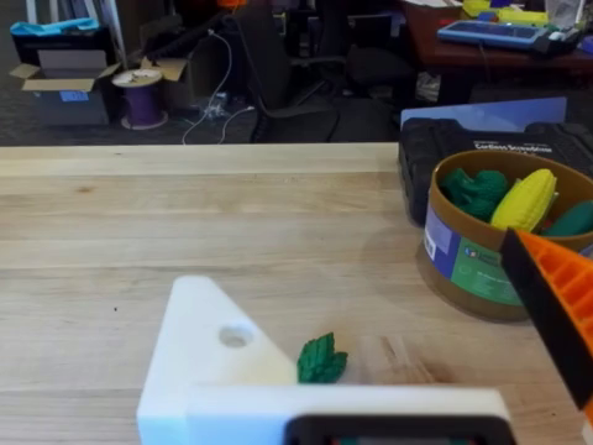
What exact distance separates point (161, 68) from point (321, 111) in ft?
6.524

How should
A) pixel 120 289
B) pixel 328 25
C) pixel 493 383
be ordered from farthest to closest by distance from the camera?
pixel 328 25 → pixel 120 289 → pixel 493 383

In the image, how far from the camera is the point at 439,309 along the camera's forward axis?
39.6cm

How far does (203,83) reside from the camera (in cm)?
319.2

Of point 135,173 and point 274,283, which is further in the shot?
point 135,173

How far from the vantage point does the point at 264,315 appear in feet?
1.281

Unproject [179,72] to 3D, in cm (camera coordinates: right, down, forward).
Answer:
(-77.7, -99.8, 299.8)

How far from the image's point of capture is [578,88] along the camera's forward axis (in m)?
3.432

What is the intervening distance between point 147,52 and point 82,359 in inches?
123.27

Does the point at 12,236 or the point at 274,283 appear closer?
the point at 274,283

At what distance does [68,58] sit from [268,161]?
111.56 inches

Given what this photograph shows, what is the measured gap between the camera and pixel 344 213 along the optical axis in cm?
51.9

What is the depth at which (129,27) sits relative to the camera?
299.0cm

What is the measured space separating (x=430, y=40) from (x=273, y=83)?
55.3 cm

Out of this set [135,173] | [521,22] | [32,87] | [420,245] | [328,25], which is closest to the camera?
[420,245]

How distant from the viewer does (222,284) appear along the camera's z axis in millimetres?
422

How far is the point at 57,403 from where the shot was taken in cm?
32.2

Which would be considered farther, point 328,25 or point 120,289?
point 328,25

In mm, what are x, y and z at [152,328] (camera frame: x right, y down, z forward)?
(-122, 89, 379)

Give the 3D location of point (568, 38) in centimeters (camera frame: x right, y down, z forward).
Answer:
(81.6, -55.0, 135.9)

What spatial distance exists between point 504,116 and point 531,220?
4.444 ft

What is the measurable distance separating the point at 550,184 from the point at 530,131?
0.222m

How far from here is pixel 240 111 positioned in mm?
3160
